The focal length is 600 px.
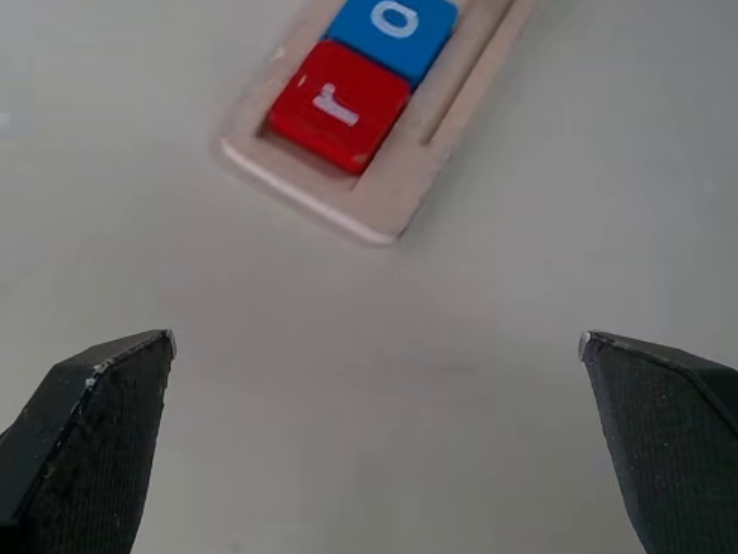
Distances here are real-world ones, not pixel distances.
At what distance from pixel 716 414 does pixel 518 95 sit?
0.143 metres

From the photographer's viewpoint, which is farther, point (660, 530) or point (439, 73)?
point (439, 73)

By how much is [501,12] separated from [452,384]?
0.402 ft

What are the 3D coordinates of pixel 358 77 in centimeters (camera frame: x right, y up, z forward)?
(-0.3, 5.7, 17.4)

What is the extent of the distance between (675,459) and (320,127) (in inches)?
4.80

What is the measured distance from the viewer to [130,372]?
0.079 m

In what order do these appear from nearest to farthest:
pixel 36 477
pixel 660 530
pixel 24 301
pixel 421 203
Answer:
pixel 36 477
pixel 660 530
pixel 24 301
pixel 421 203

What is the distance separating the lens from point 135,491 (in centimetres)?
7.9

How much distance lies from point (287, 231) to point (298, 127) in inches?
1.14

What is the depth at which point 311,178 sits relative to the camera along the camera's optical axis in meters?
0.168

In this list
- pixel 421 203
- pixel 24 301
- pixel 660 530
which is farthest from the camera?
pixel 421 203

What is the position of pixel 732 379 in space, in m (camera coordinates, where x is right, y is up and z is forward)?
(0.045, -0.013, 0.076)

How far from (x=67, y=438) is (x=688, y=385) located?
7.4 cm

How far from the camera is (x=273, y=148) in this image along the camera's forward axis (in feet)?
0.552

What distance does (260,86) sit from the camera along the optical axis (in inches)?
6.82

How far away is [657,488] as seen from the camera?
8.2 cm

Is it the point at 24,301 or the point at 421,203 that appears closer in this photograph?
the point at 24,301

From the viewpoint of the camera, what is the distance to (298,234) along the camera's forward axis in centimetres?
16.6

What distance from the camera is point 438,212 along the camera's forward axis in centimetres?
17.5

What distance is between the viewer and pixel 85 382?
2.68 inches

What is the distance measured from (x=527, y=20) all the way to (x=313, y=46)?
0.234ft

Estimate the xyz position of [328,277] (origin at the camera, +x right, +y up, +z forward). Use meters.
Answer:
(-0.011, 0.000, 0.163)
